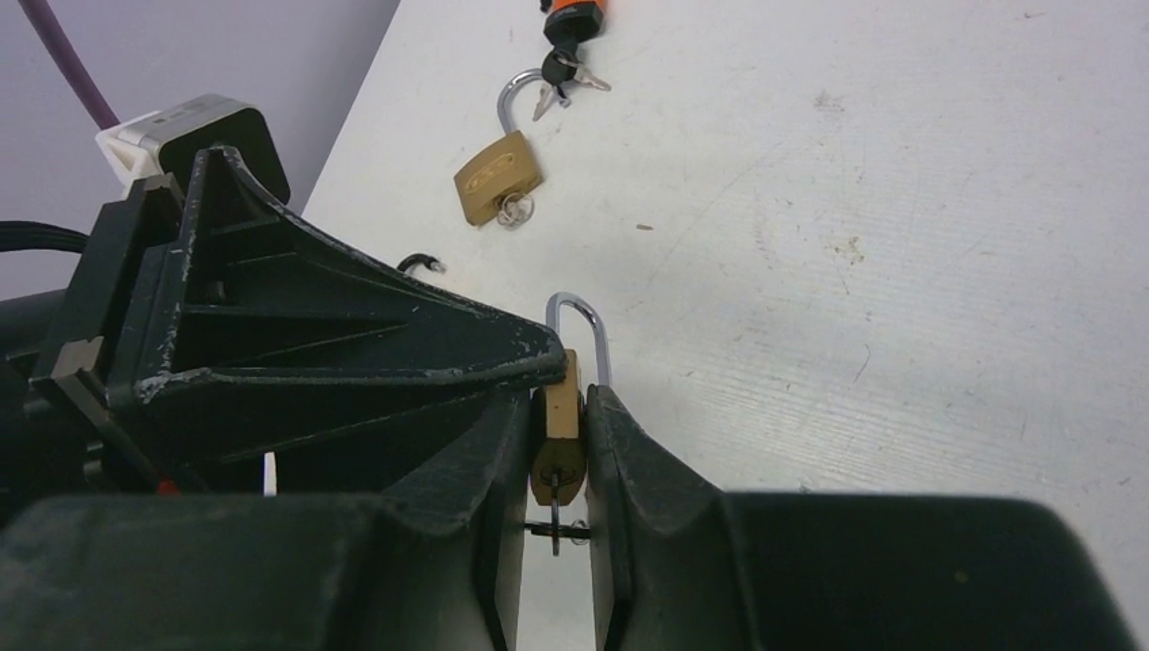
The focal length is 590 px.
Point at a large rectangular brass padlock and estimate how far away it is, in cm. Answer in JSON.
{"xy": [500, 175], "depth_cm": 44.3}
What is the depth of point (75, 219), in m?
0.490
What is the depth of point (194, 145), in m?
0.197
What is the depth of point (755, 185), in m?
0.352
